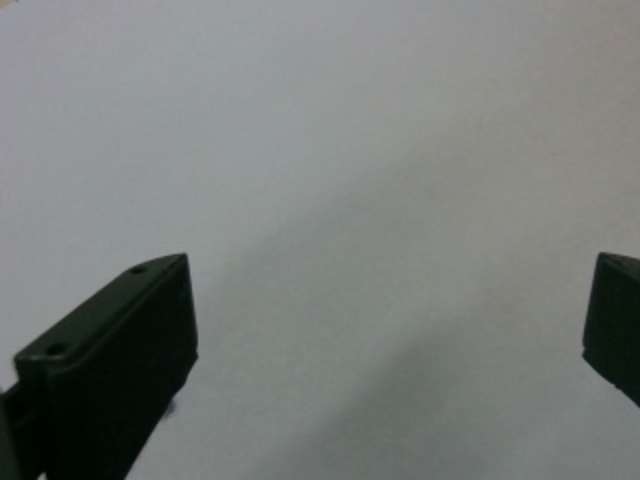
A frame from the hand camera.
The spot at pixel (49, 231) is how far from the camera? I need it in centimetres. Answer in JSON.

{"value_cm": 21.6}

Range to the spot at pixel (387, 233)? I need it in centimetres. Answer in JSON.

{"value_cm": 17.1}

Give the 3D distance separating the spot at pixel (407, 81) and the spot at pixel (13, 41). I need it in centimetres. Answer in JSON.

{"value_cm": 28.0}

